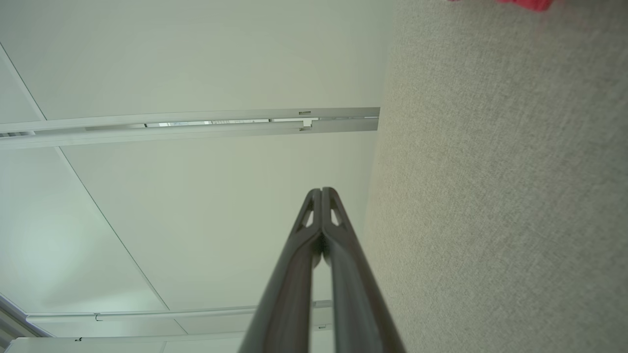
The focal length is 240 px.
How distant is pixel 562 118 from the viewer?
0.378 ft

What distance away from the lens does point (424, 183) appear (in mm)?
247

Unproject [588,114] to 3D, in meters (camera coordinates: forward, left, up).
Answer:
(0.104, -0.124, 0.027)

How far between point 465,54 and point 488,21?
0.026 m

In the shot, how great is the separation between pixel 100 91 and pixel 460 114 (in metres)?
0.801

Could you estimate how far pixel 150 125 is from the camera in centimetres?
66.1

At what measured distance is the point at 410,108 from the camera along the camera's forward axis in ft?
0.900

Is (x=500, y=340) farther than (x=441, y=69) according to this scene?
No

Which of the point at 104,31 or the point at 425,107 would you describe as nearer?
the point at 425,107

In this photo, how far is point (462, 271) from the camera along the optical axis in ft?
0.638

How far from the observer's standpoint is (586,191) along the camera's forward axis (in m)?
0.107

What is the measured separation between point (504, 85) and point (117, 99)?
799 mm

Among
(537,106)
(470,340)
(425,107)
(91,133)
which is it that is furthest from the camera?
(91,133)

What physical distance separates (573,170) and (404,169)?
18.2cm

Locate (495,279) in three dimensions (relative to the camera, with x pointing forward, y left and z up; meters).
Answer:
(0.161, -0.123, -0.071)

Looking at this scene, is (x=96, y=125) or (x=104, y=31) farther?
(x=96, y=125)

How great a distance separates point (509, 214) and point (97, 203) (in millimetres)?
1021

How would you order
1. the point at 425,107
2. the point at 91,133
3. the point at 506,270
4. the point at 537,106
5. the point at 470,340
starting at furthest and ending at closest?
1. the point at 91,133
2. the point at 425,107
3. the point at 470,340
4. the point at 506,270
5. the point at 537,106

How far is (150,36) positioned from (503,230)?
748mm

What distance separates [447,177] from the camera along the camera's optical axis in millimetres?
209

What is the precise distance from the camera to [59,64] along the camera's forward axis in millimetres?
568

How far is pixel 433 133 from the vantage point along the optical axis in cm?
22.8

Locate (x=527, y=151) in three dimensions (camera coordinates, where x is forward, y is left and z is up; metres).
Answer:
(0.135, -0.121, 0.013)
